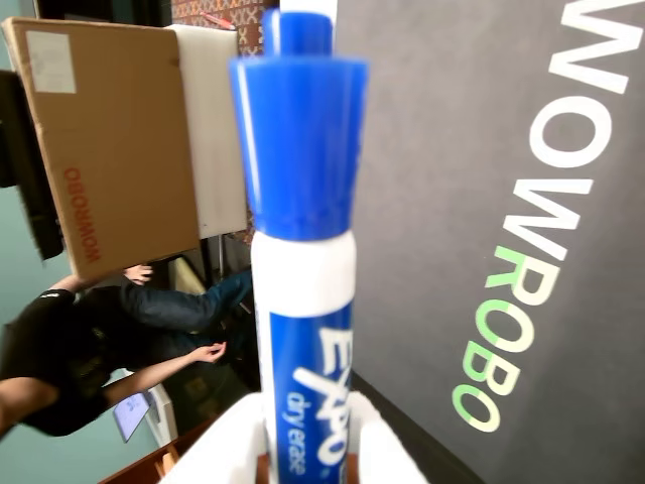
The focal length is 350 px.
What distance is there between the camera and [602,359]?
21.0cm

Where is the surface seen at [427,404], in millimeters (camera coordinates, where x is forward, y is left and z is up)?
(328, -100, -148)

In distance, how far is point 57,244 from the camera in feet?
2.261

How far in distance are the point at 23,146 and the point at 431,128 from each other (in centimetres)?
67.6

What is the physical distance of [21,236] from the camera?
2012 mm

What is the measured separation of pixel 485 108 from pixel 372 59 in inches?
4.12

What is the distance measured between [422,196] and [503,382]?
0.154 m

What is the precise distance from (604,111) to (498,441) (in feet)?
0.809

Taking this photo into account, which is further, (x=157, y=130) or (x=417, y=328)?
(x=157, y=130)

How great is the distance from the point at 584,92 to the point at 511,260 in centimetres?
10.6

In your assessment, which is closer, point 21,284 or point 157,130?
point 157,130

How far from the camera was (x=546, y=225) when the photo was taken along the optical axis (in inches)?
8.52

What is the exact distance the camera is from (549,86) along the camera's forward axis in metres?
0.198

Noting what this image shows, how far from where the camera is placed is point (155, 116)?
662 millimetres

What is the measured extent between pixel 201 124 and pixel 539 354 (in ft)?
2.326

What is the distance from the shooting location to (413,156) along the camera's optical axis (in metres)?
0.275

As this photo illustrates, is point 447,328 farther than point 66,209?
No

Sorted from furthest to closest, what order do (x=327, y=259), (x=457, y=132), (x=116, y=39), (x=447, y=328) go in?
(x=116, y=39)
(x=447, y=328)
(x=457, y=132)
(x=327, y=259)

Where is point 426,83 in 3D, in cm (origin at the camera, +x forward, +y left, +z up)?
(25.2, -7.6, 11.8)

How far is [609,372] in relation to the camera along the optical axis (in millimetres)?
209

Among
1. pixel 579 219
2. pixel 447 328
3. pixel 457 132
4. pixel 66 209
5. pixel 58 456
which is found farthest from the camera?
pixel 58 456

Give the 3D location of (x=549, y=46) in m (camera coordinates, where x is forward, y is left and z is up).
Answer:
(0.193, -0.127, 0.111)

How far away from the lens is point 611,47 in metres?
0.172
